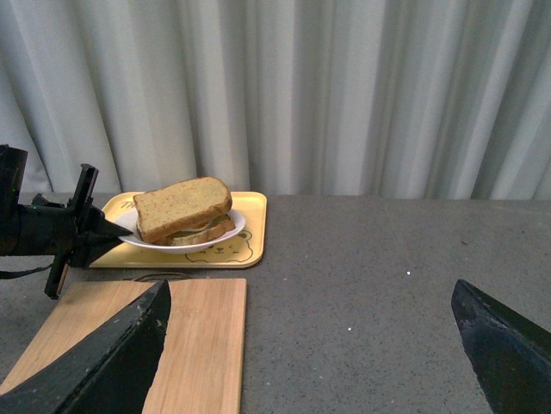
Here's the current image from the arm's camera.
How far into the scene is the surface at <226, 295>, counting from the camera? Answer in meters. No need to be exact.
around 0.44 m
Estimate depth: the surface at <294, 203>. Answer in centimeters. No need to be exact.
around 70 cm
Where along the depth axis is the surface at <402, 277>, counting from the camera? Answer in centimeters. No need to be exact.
around 50 cm
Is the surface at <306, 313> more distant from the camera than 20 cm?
yes
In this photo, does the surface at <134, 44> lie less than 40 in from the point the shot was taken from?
yes
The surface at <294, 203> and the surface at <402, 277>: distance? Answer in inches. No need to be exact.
around 11 in
